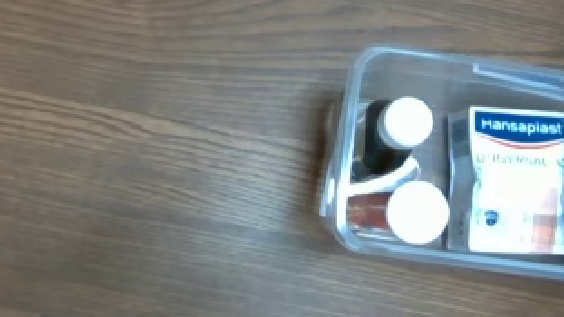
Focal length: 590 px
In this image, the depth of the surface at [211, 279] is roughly 44.4 centimetres.
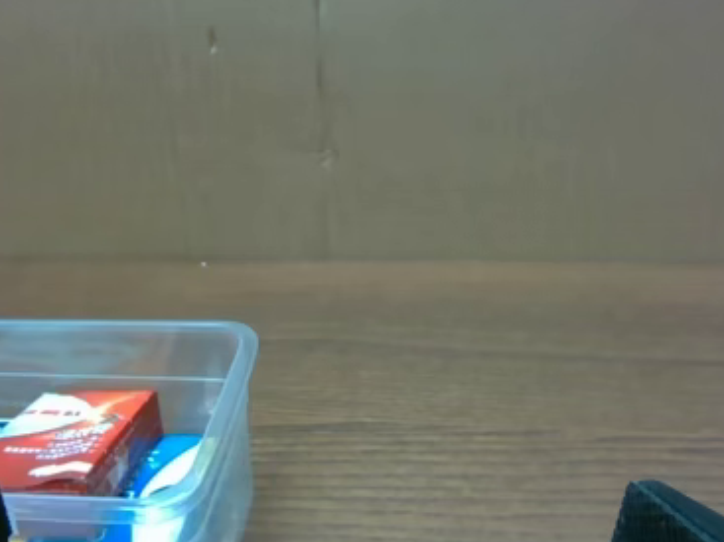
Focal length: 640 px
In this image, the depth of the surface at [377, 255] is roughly 64.8 centimetres.
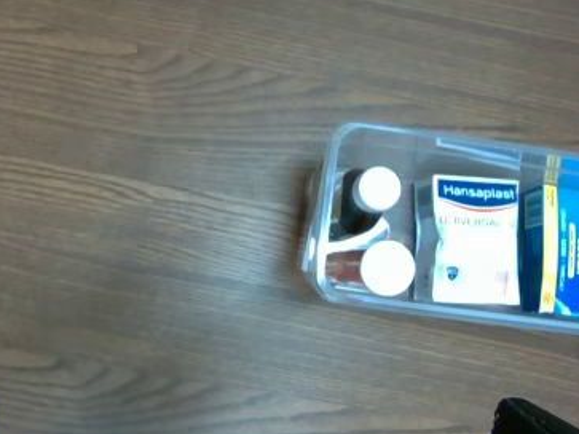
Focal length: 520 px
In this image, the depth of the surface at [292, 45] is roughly 48.9 centimetres.
